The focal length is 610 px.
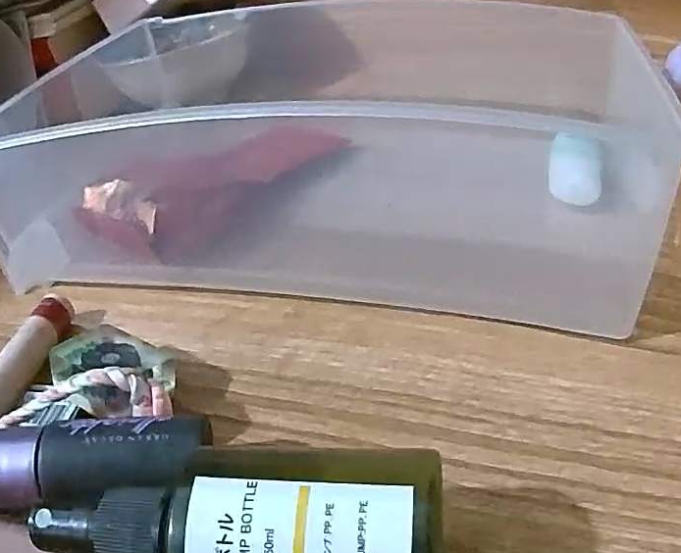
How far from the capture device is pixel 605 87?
0.278 m

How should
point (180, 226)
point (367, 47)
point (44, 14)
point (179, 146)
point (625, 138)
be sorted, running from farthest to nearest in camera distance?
point (44, 14), point (367, 47), point (180, 226), point (179, 146), point (625, 138)

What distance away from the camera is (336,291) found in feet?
0.685

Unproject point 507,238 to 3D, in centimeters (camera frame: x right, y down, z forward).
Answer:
(4.9, -1.3, 17.6)

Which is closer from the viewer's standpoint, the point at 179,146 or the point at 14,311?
the point at 179,146

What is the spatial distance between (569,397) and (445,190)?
0.070 metres

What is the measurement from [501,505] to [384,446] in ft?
0.120

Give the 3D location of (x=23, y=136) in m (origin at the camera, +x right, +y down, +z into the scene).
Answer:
(-0.109, -0.056, 0.192)

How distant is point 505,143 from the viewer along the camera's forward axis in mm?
156

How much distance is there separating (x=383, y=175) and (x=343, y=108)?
23 millimetres

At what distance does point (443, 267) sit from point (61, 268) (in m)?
0.156

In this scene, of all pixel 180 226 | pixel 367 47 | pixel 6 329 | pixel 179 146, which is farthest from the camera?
pixel 367 47

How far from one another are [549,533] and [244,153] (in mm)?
135

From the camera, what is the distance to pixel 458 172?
0.166 m

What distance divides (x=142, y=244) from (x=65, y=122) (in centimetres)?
9.7

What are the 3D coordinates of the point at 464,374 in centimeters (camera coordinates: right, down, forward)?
(3.8, 2.9, 18.0)

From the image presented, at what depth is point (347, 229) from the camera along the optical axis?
19.1cm

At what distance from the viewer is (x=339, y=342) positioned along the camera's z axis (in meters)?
0.196

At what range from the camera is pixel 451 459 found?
0.155 m

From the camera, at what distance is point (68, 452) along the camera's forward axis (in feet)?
0.438

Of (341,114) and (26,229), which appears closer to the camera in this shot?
(341,114)

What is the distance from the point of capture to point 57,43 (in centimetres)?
35.0

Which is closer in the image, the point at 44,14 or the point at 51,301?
the point at 51,301
